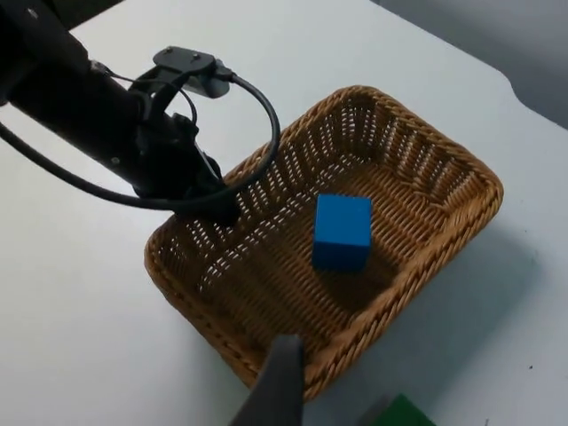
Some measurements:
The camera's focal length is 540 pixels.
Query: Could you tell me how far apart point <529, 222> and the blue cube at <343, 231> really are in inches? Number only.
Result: 8
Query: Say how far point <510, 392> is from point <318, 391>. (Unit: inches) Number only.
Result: 7
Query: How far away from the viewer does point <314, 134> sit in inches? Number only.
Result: 22
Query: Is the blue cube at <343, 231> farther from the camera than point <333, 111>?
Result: no
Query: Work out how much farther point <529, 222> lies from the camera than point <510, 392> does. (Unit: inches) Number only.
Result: 4
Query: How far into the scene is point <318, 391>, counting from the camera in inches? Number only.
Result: 16
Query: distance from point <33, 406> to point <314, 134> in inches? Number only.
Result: 14
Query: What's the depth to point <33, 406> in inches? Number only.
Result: 19
